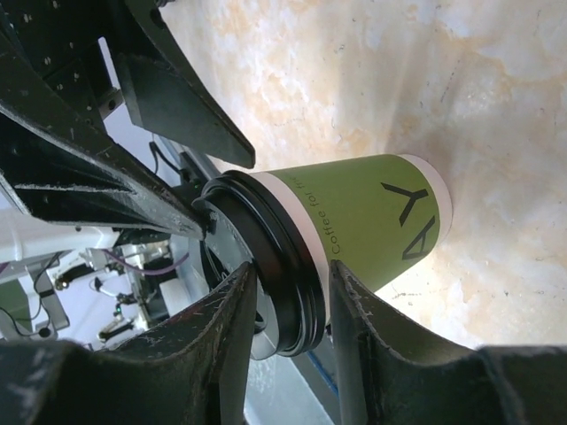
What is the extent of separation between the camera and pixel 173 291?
1.026m

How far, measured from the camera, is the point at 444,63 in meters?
0.185

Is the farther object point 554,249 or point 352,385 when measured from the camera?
point 554,249

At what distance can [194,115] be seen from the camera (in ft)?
0.637

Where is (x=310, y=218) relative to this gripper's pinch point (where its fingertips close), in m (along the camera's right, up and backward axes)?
(0.007, 0.019, -0.005)

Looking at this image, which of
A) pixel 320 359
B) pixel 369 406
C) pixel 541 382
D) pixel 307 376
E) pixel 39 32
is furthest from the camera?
pixel 307 376

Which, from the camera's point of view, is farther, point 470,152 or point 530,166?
point 470,152

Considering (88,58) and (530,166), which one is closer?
(530,166)

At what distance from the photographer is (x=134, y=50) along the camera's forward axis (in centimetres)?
18.1

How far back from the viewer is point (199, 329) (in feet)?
0.272

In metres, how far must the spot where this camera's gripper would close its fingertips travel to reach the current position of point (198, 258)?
0.058

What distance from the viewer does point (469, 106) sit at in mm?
180

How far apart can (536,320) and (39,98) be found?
234mm

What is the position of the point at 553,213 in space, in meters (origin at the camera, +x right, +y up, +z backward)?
(0.118, -0.001, -0.160)

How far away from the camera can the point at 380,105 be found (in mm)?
232

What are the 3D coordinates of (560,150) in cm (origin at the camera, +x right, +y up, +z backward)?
(11.3, 2.5, -15.0)

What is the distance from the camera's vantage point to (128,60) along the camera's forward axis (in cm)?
18.7

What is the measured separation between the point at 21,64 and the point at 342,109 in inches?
7.31

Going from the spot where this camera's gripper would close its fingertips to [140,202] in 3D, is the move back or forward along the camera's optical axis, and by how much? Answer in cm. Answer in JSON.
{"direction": "forward", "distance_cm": 2.0}

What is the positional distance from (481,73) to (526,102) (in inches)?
0.99

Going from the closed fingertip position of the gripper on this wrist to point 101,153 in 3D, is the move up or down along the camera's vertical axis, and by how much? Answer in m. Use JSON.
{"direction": "up", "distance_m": 0.044}

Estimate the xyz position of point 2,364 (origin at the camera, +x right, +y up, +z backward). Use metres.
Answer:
(-0.024, -0.013, -0.033)

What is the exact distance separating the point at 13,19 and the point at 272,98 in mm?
221

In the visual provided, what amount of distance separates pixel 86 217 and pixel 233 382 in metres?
0.123

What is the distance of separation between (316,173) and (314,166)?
0.036ft

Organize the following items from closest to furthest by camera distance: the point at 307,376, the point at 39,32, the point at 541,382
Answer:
1. the point at 541,382
2. the point at 39,32
3. the point at 307,376

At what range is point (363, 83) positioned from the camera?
0.783 feet
